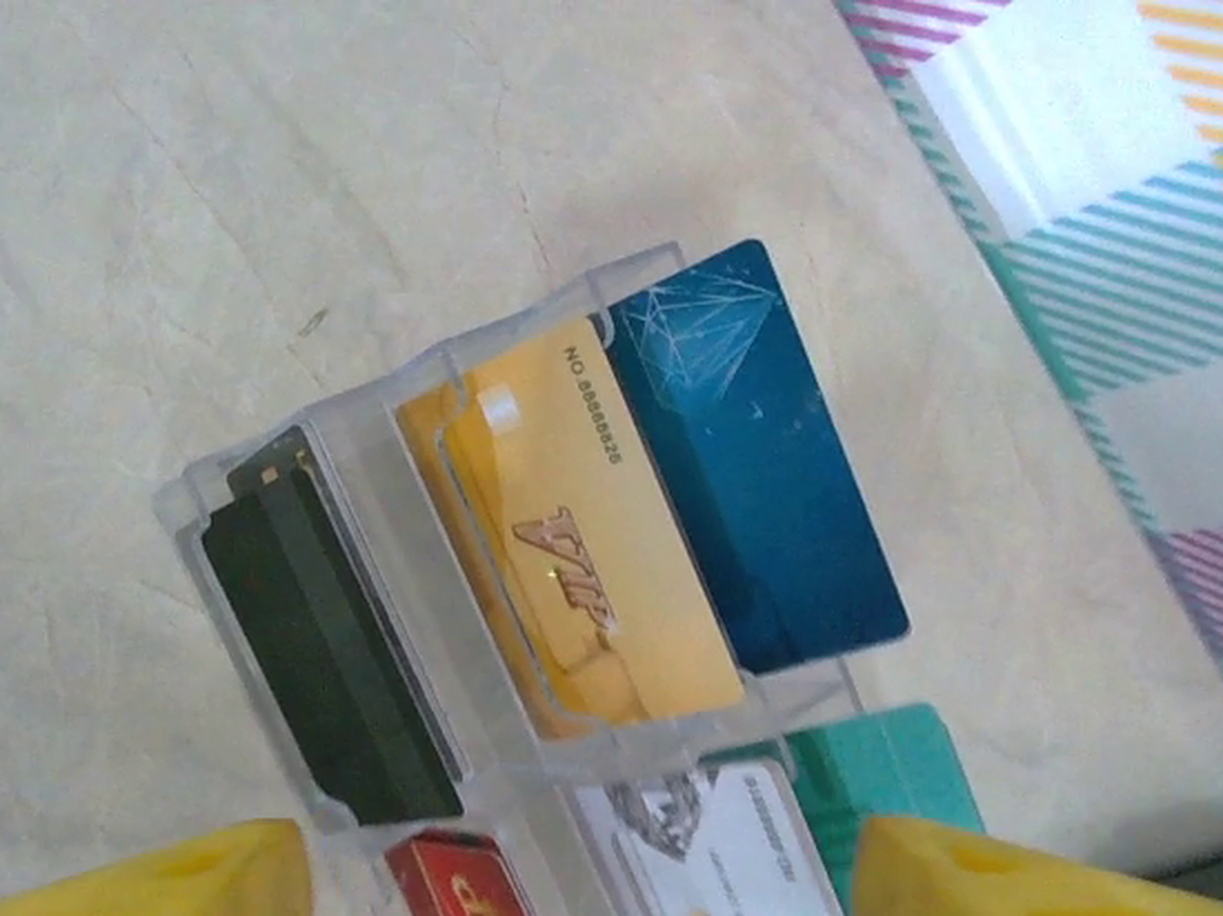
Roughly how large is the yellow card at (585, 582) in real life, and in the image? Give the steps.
Physical size ≈ 8.4 cm
Edges: (490, 361), (643, 718)
Size in pixels = sqrt((643 - 490)^2 + (718 - 361)^2) = 388 px
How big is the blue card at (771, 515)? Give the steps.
Physical size ≈ 8.4 cm
Edges: (676, 276), (827, 654)
Size in pixels = sqrt((827 - 676)^2 + (654 - 276)^2) = 407 px
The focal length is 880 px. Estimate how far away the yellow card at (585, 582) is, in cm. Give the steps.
Distance from the camera = focal length * physical size / size in pixels = 880 * 8.4 / 388 = 19.1 cm
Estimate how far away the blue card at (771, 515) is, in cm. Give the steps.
Distance from the camera = focal length * physical size / size in pixels = 880 * 8.4 / 407 = 18.2 cm
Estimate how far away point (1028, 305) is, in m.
0.397
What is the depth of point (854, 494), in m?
0.172
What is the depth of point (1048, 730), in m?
0.369
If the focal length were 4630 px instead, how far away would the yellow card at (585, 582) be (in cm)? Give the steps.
Distance from the camera = focal length * physical size / size in pixels = 4630 * 8.4 / 388 = 100.2 cm
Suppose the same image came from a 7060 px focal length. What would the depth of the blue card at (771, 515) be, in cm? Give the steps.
Distance from the camera = focal length * physical size / size in pixels = 7060 * 8.4 / 407 = 145.7 cm
